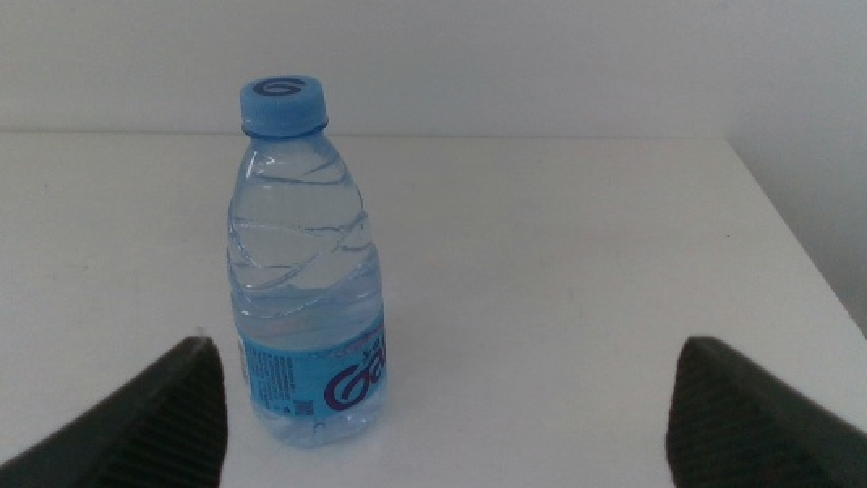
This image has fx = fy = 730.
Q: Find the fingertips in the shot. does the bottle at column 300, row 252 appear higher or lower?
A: Higher
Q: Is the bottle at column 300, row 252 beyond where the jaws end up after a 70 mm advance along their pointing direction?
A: Yes
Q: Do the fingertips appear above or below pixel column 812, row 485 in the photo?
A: Above
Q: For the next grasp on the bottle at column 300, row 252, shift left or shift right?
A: left
